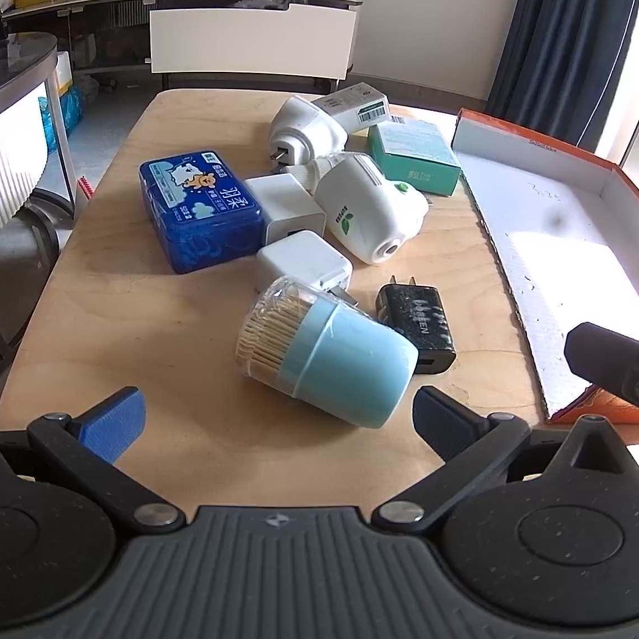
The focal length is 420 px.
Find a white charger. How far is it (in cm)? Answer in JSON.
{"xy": [305, 262], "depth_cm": 18.2}
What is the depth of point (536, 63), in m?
1.060
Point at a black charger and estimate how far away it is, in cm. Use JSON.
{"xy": [419, 327], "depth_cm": 16.9}
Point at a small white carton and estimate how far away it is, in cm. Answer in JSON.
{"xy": [355, 105], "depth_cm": 30.1}
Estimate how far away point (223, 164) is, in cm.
22.9
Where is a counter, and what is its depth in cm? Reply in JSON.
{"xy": [183, 405], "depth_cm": 16.2}
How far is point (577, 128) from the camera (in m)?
0.968
